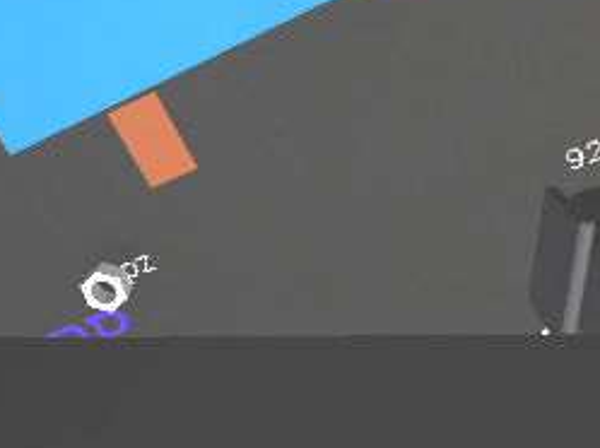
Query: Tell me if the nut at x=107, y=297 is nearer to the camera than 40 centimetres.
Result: Yes
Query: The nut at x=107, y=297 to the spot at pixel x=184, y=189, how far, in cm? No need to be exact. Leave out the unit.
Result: 3
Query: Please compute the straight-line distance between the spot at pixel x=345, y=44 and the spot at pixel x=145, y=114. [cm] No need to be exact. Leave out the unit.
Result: 5
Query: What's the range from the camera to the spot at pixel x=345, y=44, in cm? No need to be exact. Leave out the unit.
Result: 14
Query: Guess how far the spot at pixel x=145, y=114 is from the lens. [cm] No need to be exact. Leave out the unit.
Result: 14
